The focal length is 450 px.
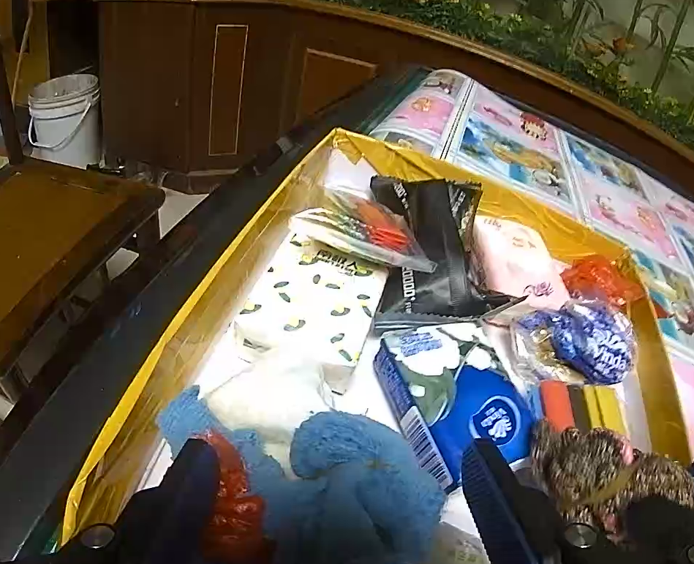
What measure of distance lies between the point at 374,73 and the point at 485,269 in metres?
1.208

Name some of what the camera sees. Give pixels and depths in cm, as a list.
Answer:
- fluffy blue cloth (362, 500): 10.4 cm
- yellow-walled box (216, 281): 17.3 cm
- wooden chair (11, 244): 57.5 cm
- black pouch (438, 253): 22.0 cm
- white bucket (66, 109): 136.3 cm
- knit ball (610, 475): 12.6 cm

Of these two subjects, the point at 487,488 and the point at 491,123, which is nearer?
the point at 487,488

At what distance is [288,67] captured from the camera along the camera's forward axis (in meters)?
1.330

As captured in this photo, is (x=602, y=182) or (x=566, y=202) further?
(x=602, y=182)

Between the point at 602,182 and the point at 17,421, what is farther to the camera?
the point at 602,182

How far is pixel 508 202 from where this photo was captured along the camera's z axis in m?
0.294

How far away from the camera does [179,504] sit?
0.081m

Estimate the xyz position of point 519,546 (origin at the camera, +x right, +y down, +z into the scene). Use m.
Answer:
(0.033, 0.049, 0.070)

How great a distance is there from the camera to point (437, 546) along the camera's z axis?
0.128m

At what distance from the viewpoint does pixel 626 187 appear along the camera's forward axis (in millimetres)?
515

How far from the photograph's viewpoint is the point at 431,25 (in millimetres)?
1171

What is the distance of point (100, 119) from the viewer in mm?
1502

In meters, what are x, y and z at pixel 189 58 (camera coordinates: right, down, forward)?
(-0.487, -0.715, 1.240)

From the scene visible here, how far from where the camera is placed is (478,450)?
0.331 feet

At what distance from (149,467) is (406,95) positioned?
48.1cm

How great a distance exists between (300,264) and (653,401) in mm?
204

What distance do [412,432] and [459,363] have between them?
1.43 inches
